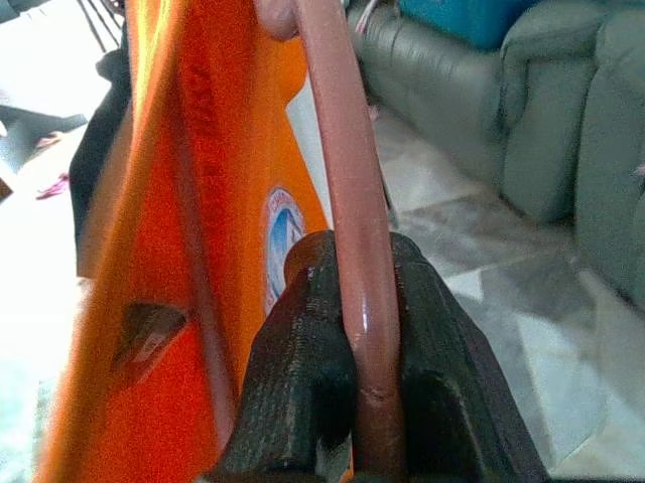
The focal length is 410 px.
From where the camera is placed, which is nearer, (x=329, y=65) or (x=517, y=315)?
(x=329, y=65)

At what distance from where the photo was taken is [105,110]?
0.460 meters

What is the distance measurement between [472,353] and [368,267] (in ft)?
0.065

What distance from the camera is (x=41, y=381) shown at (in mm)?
1165

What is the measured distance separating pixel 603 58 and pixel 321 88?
0.898 metres

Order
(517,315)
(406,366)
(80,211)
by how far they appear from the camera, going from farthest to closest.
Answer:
(517,315), (80,211), (406,366)

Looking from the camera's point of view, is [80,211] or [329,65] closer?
[329,65]

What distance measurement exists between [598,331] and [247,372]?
3.403 ft

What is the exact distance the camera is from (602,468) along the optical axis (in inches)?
28.38

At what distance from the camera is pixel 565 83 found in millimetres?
825

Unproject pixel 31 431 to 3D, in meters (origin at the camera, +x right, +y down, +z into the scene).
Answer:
(-0.751, 0.500, 1.049)

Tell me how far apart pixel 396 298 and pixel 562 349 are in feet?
3.200

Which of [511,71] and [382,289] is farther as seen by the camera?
[511,71]

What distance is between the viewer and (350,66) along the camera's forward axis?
0.068 meters

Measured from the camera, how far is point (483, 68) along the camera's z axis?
3.204 feet

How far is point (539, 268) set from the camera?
1.025 m

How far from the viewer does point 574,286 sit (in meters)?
0.964

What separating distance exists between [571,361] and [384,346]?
3.195ft

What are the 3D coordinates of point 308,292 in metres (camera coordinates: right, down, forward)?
(-0.002, 0.009, 0.069)

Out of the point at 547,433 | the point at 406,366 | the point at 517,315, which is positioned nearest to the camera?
the point at 406,366

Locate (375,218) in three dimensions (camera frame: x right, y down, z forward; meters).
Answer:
(0.008, -0.003, 0.064)

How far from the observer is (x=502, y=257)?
108.1 cm

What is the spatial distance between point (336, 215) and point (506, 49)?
0.997 m
